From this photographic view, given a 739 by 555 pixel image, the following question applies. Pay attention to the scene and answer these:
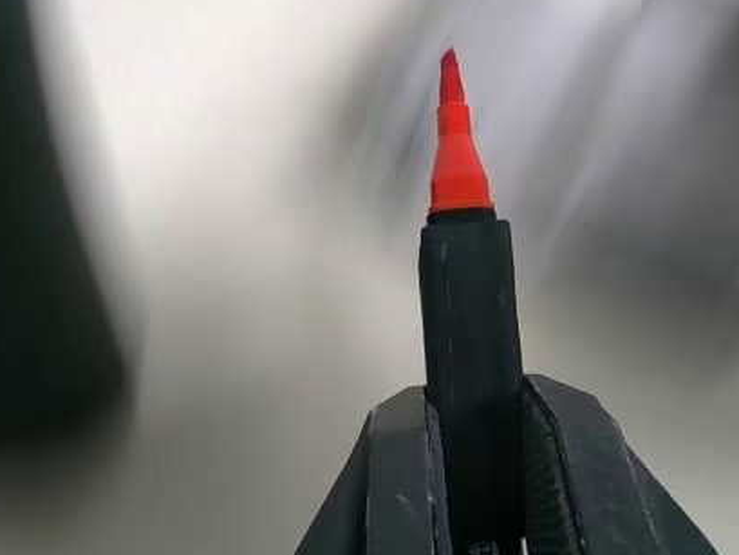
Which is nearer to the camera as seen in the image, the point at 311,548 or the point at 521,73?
the point at 311,548

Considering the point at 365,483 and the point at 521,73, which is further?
the point at 521,73

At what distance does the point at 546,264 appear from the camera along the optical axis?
180mm

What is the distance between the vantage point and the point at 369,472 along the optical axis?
0.073 metres

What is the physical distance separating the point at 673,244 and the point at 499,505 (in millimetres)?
123

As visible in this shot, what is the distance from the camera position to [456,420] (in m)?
0.089

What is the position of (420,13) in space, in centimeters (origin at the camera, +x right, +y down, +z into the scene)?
(1.6, -8.2, 22.8)

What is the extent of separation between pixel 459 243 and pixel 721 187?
0.440 ft

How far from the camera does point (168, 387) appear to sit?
15.7 cm

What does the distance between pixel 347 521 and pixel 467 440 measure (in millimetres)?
25

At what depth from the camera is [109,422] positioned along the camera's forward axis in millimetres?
152

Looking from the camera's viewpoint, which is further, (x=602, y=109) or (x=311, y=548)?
(x=602, y=109)

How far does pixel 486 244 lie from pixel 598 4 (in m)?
0.176

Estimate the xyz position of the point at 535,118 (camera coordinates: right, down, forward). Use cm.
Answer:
(4.8, -4.6, 20.8)

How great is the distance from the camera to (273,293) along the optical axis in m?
0.171

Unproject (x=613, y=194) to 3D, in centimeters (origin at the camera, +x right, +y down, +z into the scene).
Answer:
(6.7, -2.3, 19.4)

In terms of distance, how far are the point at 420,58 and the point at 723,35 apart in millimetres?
103

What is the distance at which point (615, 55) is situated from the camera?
22.5 cm

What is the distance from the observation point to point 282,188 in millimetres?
188

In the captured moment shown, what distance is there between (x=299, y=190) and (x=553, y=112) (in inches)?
3.10

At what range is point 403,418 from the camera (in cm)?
8.6
